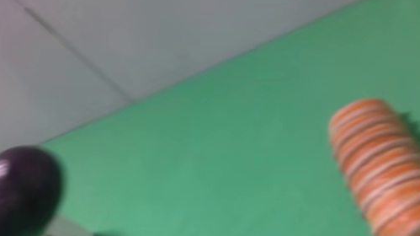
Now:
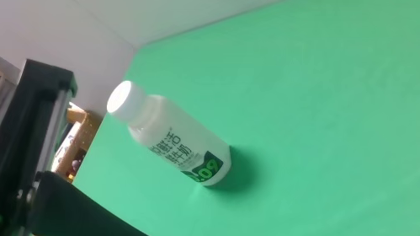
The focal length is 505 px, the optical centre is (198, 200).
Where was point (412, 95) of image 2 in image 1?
[233, 166]
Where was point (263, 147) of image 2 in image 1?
[124, 228]
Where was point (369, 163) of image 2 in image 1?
[211, 222]
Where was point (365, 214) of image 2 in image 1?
out of view
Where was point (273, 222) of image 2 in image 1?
out of view
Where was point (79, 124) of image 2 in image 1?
out of view
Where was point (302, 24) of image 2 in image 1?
[139, 126]
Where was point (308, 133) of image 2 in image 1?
[160, 209]
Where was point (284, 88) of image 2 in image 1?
[134, 177]
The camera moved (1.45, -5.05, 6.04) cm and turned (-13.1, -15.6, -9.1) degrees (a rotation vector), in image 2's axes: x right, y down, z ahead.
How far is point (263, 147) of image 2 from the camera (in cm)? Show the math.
Same point in image 1: (124, 228)
Lens distortion: small
With the camera's turn undone = (124, 228) rotated by (13.1, 15.6, 9.1) degrees = (268, 110)
Shift in y = 110 - 147 = -37 px
Pixels from centre = 110 - 200 = -90 px
Depth = (focal length × move down - pixels from centre × move ahead) / shift = (505 × (-5.05) - (-90) × 6.04) / (-37) = (-2550.25 - (-543.6)) / (-37) = -2006.65 / (-37) = 54.2 cm
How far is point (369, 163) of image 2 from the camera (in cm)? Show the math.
Same point in image 1: (211, 222)
Lens distortion: small
With the camera's turn undone = (211, 222) rotated by (13.1, 15.6, 9.1) degrees = (360, 117)
Shift in y = 117 - 163 = -46 px
Pixels from centre = 117 - 200 = -83 px
Depth = (focal length × move down - pixels from centre × move ahead) / shift = (505 × (-5.05) - (-83) × 6.04) / (-46) = (-2550.25 - (-501.32)) / (-46) = -2048.93 / (-46) = 44.5 cm
